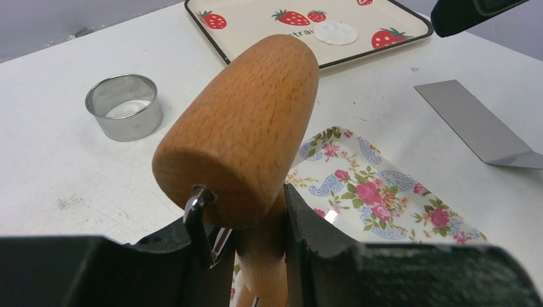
If you measured from the camera, would the spot at column 231, row 51 or the spot at column 311, row 125 be closer? Answer in a sentence. Answer: Of the two, the spot at column 231, row 51 and the spot at column 311, row 125, the one nearest the camera is the spot at column 311, row 125.
What is the direct line distance between the spot at column 360, row 101 and the spot at column 309, row 184? Answer in a sentence. Answer: Measured in 3D, the distance from the spot at column 360, row 101 to the spot at column 309, row 184 is 148 mm.
From the camera's viewpoint, is the spot at column 510, row 118 closer in than the spot at column 309, row 184? Answer: No.
How far into the scene is the spot at column 106, row 23, counting from the camera? Answer in a sentence. Answer: The distance between the lens and the spot at column 106, row 23 is 455 mm.
How much distance separates the camera from the spot at column 360, row 101? Answer in a sentence. Answer: The range from the camera to the spot at column 360, row 101 is 351 mm.
